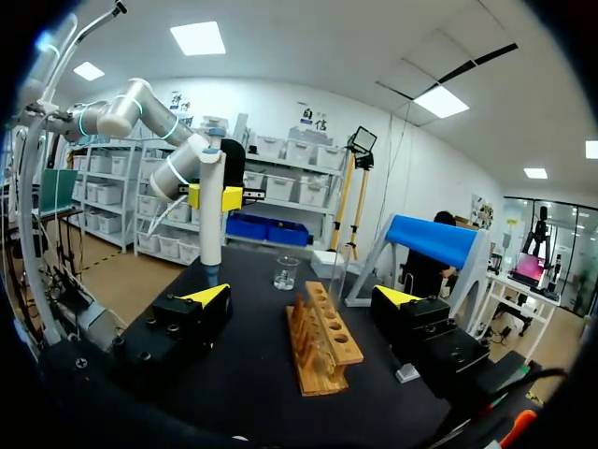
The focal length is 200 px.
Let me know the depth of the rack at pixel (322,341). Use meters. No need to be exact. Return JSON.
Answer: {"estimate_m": 0.25}
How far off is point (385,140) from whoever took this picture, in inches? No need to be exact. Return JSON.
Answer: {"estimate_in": 103}
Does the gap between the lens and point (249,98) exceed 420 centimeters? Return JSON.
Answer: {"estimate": false}
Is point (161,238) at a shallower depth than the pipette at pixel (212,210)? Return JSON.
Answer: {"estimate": false}
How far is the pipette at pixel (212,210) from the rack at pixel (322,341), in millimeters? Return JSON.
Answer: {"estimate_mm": 235}
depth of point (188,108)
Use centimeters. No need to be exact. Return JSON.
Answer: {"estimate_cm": 215}
